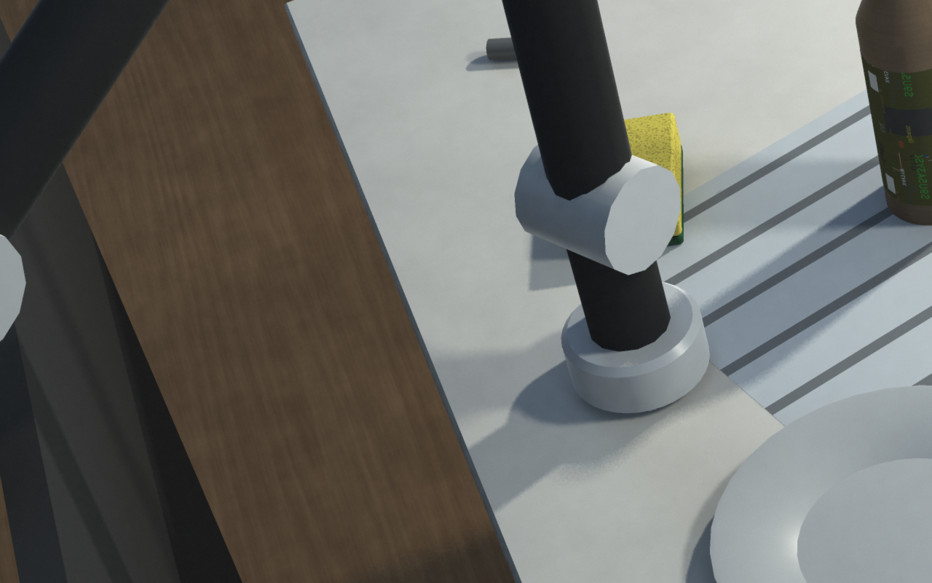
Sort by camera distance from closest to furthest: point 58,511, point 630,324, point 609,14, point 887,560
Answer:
point 58,511, point 887,560, point 630,324, point 609,14

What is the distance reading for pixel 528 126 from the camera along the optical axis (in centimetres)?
165.1

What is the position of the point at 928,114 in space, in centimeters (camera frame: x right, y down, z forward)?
(25.5, -9.7, 143.6)

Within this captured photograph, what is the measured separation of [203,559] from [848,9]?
0.596m

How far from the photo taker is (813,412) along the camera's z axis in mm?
1376

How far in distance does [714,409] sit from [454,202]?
267 millimetres

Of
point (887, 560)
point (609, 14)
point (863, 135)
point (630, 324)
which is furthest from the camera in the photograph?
point (609, 14)

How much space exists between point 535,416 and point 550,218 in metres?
0.136

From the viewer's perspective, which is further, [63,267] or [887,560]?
[63,267]

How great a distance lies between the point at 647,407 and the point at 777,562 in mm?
144

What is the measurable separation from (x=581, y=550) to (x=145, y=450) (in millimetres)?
434

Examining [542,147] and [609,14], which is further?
[609,14]

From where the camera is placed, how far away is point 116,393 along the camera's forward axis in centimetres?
163.7

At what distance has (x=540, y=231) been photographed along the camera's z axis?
4.526 feet

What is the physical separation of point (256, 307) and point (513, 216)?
1155 mm

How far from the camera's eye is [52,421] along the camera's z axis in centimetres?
125.3

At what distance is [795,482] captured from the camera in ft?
4.424

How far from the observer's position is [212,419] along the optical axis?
2.596 metres

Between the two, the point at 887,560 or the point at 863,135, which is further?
the point at 863,135

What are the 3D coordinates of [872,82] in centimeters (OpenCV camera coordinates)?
(22.5, -11.6, 144.1)

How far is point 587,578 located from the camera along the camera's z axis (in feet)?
4.414

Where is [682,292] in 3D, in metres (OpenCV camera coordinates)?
(0.120, 0.001, 1.442)

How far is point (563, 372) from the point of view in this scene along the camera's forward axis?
4.820ft
